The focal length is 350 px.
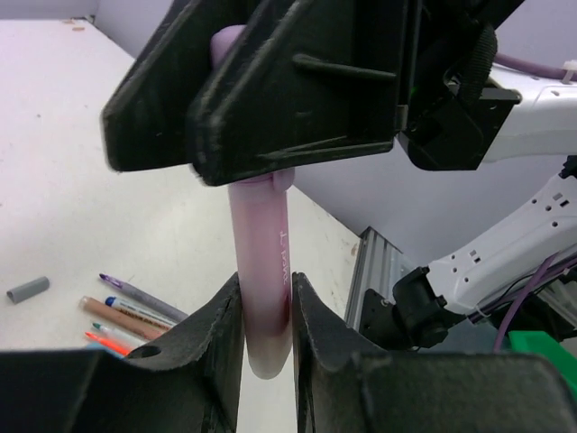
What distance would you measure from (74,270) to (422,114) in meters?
0.353

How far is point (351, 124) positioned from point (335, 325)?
2.39 inches

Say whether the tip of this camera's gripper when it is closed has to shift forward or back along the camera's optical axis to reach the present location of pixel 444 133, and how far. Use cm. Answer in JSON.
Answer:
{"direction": "forward", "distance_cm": 6.8}

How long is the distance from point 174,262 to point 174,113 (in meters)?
0.380

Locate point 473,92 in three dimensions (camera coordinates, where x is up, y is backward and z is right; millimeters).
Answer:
(72, -199, 103)

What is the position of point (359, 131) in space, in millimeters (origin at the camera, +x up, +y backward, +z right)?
(28, -112, 21)

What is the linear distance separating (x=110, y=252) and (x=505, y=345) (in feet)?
2.769

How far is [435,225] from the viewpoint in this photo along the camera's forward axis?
74.8cm

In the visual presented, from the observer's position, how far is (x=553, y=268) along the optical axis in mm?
389

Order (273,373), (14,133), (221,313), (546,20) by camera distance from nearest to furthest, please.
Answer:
(221,313) < (273,373) < (14,133) < (546,20)

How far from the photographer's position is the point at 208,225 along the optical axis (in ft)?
1.669

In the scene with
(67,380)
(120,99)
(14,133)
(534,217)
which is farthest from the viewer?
(14,133)

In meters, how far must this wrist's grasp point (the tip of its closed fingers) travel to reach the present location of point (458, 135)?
0.151

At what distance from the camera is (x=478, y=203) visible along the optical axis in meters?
0.700

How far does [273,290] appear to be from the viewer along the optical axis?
117 mm

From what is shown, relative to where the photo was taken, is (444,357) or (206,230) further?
(206,230)

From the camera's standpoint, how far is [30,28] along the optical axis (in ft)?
1.847

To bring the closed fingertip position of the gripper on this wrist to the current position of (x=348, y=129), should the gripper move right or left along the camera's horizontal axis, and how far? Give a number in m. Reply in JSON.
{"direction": "right", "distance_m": 0.025}

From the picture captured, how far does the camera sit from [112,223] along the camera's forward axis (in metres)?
0.416

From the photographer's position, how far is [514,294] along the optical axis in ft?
1.357

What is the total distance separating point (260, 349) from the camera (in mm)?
129

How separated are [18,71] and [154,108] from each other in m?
0.573

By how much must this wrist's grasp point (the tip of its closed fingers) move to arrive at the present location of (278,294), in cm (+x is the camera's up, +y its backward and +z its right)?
(-0.1, 2.9, 0.3)

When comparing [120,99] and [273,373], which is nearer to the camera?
[120,99]

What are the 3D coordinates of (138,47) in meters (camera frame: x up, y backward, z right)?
(0.362, -0.734, -0.329)

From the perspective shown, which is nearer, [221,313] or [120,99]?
[120,99]

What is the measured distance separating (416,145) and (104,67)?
0.606 m
